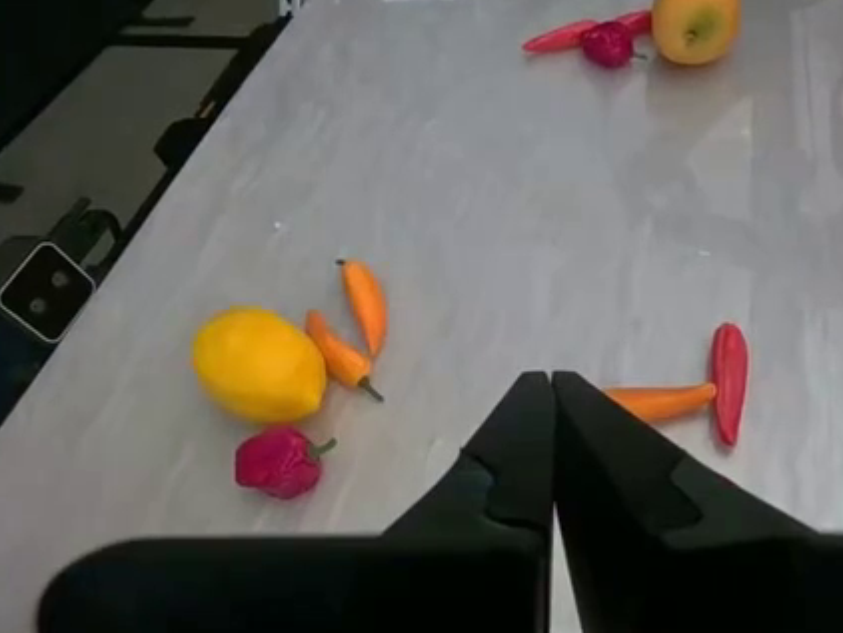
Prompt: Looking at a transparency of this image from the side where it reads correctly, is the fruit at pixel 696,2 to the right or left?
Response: Right

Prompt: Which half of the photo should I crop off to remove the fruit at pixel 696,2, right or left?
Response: Right

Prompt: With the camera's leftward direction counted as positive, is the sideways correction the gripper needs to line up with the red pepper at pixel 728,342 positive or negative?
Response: Negative

